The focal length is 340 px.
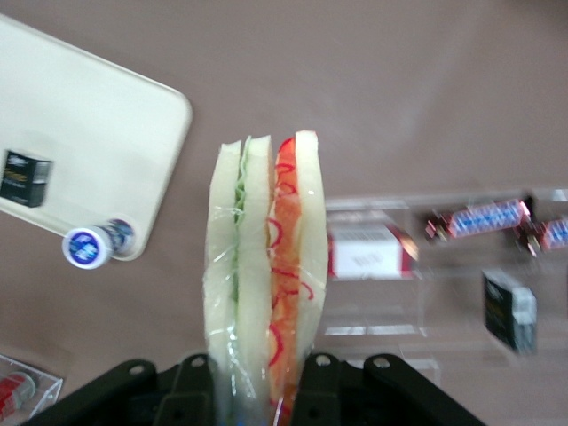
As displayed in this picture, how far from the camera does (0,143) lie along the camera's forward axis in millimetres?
505

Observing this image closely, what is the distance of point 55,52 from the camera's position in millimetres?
480

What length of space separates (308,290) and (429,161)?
42.1cm

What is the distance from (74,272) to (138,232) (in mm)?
127

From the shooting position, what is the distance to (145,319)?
21.11 inches

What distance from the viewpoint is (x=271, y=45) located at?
46.6 cm

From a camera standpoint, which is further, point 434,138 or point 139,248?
point 139,248

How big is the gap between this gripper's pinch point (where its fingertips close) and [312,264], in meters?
0.052

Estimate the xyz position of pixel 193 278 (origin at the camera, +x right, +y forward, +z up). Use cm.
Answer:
(-14.5, 52.2, -9.9)

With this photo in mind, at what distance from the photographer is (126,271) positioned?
526 mm

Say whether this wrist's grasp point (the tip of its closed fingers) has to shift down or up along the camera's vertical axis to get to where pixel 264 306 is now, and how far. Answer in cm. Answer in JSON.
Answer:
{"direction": "up", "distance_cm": 2.3}

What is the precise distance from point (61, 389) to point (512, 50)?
0.849 metres

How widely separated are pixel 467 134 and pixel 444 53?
11.3 centimetres

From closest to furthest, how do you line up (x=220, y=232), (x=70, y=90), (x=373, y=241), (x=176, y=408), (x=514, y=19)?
1. (x=176, y=408)
2. (x=220, y=232)
3. (x=373, y=241)
4. (x=514, y=19)
5. (x=70, y=90)

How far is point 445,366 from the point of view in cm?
52.4

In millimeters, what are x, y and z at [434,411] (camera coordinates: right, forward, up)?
(35, 80, -47)

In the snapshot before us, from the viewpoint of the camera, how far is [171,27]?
18.48 inches

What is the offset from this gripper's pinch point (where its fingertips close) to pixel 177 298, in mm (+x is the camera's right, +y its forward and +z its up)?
(-162, 374, -79)

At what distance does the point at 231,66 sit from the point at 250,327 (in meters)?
0.442

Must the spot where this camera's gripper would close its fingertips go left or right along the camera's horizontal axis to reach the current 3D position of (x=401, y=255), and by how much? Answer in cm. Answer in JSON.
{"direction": "right", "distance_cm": 13.9}

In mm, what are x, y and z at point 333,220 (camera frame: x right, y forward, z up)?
(66, 496, -10)

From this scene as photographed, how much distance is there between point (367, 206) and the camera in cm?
49.0

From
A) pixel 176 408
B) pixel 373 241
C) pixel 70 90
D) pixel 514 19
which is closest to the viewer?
pixel 176 408

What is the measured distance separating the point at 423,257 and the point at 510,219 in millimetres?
122

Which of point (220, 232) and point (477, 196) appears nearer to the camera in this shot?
point (220, 232)

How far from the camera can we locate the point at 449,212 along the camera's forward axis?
447 millimetres

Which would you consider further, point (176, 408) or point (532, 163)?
point (532, 163)
